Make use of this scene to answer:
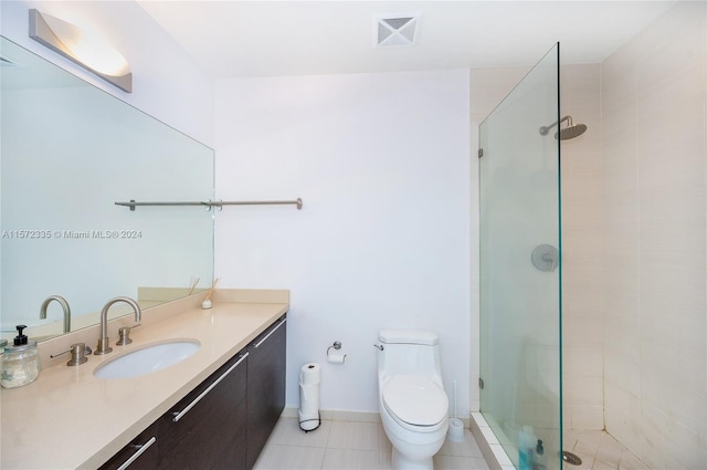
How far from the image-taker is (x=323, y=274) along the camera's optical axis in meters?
1.96

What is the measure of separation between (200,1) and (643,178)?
263 centimetres

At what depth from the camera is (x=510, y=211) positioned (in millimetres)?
1530

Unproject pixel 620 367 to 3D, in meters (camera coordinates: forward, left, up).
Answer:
(1.68, -1.68, -0.83)

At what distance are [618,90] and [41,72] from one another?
116 inches

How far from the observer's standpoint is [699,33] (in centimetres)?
128

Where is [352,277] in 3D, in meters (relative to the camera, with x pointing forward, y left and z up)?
(1.95, 0.00, -0.31)

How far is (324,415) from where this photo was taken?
1920 mm

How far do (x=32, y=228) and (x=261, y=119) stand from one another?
4.66 feet

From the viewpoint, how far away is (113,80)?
50.7 inches

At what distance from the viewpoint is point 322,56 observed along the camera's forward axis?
1.79 metres

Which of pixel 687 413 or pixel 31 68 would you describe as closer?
pixel 31 68

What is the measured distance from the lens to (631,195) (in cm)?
162

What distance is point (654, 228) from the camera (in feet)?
4.85

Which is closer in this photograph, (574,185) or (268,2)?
(268,2)

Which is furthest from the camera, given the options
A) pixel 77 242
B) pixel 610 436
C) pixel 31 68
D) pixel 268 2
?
pixel 610 436

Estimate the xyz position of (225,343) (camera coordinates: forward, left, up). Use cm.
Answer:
(125, 60, -51)

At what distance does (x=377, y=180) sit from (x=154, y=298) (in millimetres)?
1566

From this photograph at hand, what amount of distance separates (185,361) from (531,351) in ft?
5.27

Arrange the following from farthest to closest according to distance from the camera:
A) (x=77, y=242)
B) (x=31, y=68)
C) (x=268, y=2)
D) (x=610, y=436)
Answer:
(x=610, y=436) → (x=268, y=2) → (x=77, y=242) → (x=31, y=68)

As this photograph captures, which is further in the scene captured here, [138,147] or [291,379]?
[291,379]

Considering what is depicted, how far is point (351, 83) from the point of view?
1.96 meters
